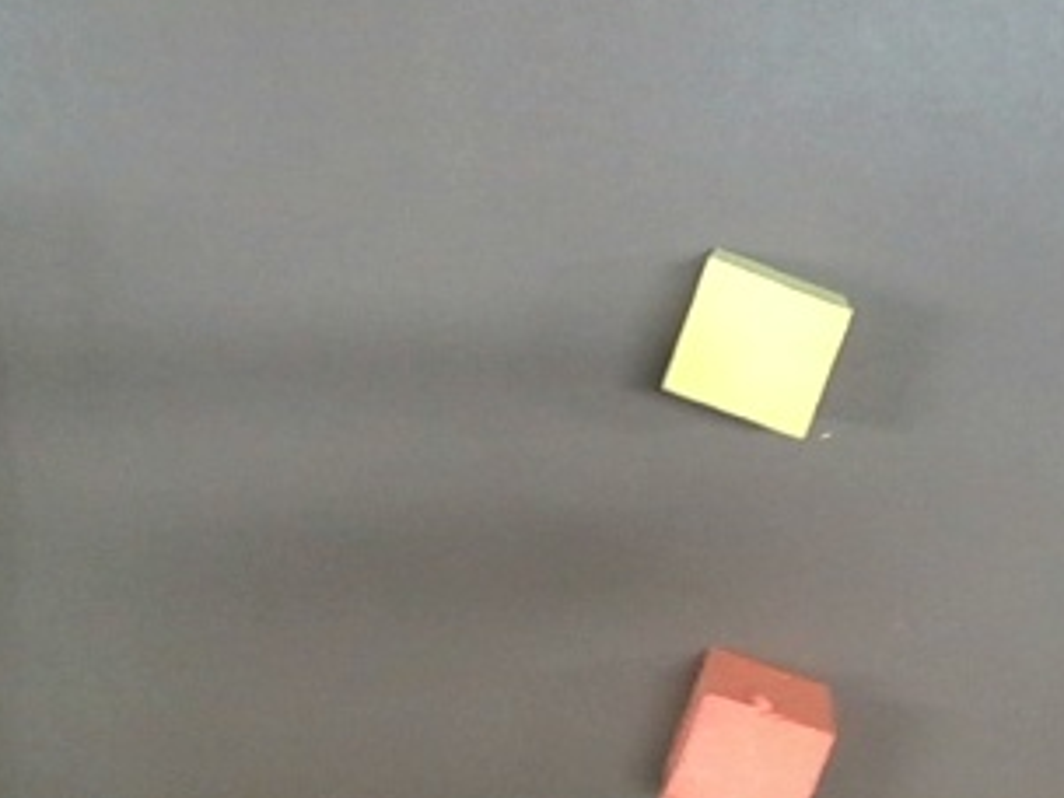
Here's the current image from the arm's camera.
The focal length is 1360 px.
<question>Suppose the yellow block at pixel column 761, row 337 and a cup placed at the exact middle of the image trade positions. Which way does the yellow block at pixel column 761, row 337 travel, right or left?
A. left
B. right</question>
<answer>A.</answer>
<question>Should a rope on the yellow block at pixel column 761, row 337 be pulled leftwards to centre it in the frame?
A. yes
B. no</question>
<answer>A.</answer>
